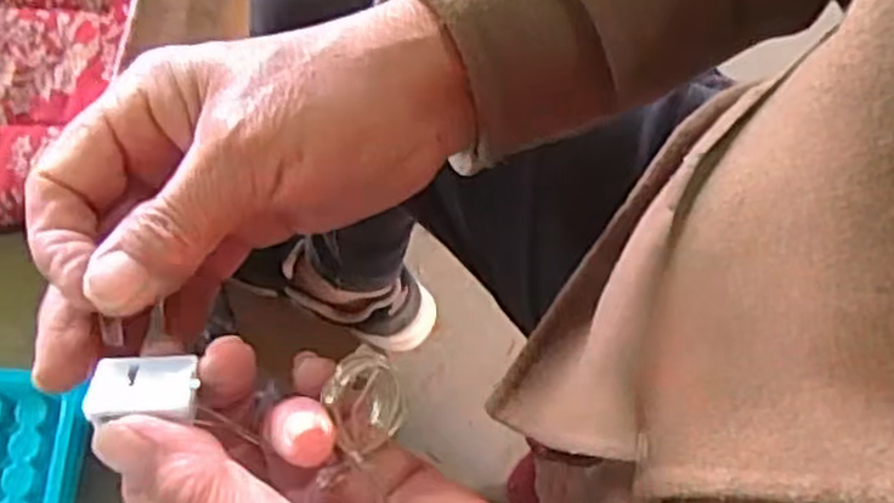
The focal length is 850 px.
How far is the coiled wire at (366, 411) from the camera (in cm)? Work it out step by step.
Endpoints: (336, 365), (391, 439)
Physical size ≈ 2.6 cm
Apparent size = √((391 − 336)² + (439 − 365)²) = 92 px
Distance = focal length × physical size ÷ apparent size = 850 × 2.6 ÷ 92 = 24.0 cm
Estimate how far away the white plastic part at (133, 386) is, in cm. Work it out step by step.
Endpoints: (87, 389), (199, 387)
Physical size ≈ 3.0 cm
Apparent size = √((199 − 87)² + (389 − 387)²) = 112 px
Distance = focal length × physical size ÷ apparent size = 850 × 3.0 ÷ 112 = 22.8 cm
